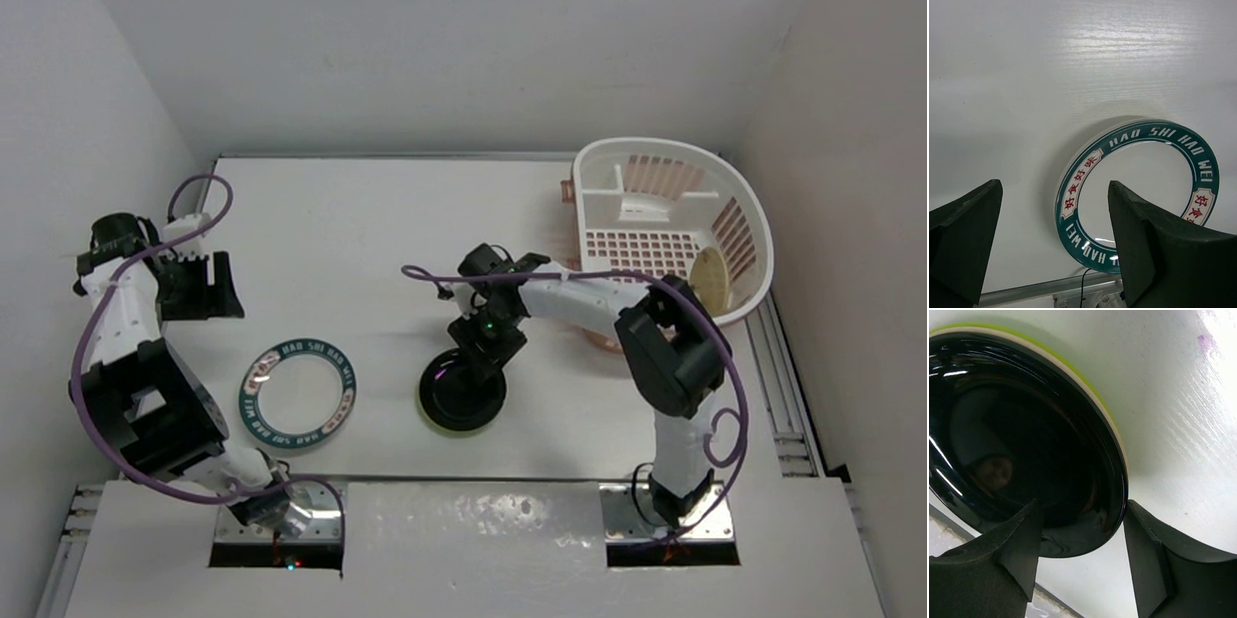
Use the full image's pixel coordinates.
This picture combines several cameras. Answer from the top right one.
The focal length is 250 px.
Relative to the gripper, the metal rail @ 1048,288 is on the left.
